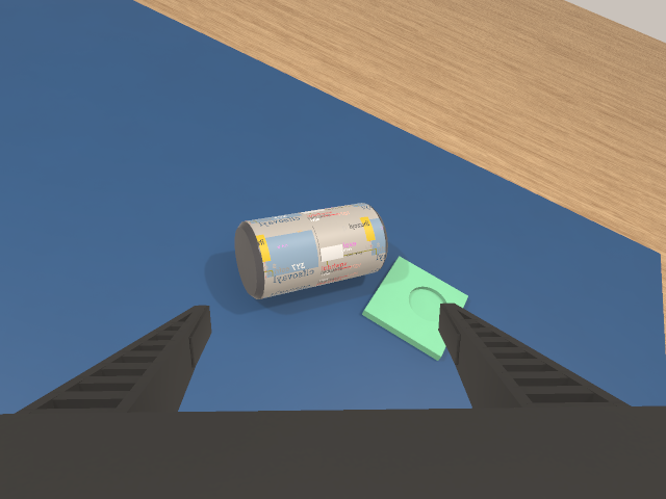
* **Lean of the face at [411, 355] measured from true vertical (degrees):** 90
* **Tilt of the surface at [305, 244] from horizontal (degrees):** 29
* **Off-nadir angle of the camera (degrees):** 42
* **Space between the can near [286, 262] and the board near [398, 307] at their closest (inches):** 0.5
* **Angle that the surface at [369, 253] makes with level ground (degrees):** 60
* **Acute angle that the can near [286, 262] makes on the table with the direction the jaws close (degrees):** 23
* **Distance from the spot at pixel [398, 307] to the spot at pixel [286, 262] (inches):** 4.7
